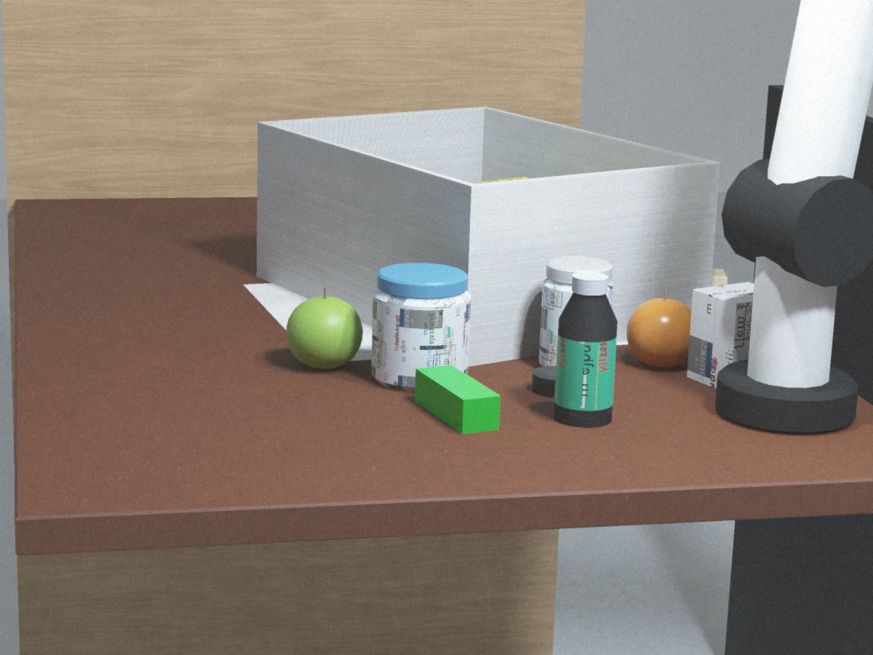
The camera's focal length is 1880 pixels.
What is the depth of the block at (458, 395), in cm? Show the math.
Actual size: about 4.5 cm
Opposite edges: (443, 420), (470, 377)
Size in the image = sqrt((470 - 443)^2 + (420 - 377)^2) = 51 px
Distance from the camera = focal length * actual size / size in the image = 1880 * 4.5 / 51 = 165.9 cm
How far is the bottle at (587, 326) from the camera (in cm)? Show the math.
Actual size: about 13.0 cm
Opposite edges: (582, 427), (590, 272)
Size in the image = sqrt((590 - 582)^2 + (427 - 272)^2) = 155 px
Distance from the camera = focal length * actual size / size in the image = 1880 * 13.0 / 155 = 157.7 cm
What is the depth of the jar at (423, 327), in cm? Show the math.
Actual size: about 8.6 cm
Opposite edges: (372, 326), (469, 328)
Size in the image = sqrt((469 - 372)^2 + (328 - 326)^2) = 97 px
Distance from the camera = focal length * actual size / size in the image = 1880 * 8.6 / 97 = 166.7 cm
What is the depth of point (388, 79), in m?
2.489
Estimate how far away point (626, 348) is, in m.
1.821
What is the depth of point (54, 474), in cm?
142.4
